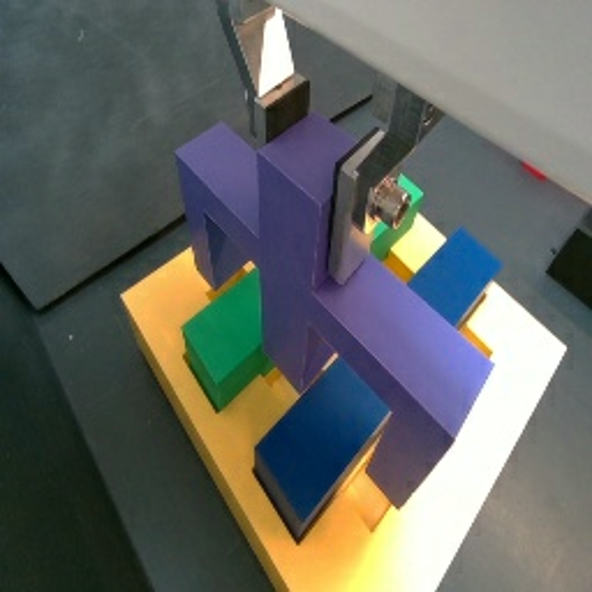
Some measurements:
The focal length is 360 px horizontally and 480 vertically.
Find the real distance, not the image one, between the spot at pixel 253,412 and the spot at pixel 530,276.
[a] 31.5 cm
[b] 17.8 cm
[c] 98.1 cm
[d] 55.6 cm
[a] 31.5 cm
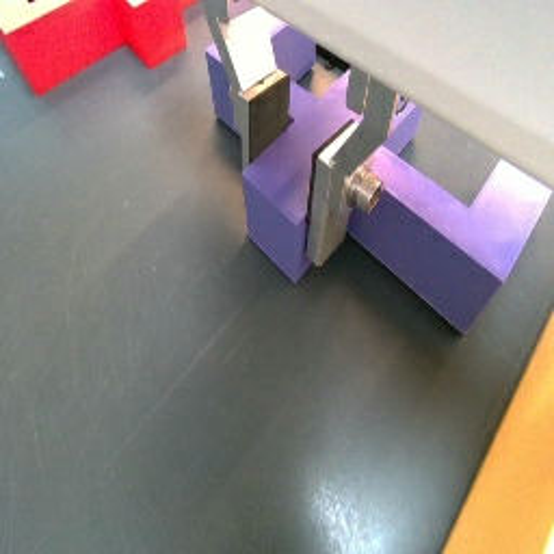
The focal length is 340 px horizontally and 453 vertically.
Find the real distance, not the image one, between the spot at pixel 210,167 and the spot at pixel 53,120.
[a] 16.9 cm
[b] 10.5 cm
[b] 10.5 cm
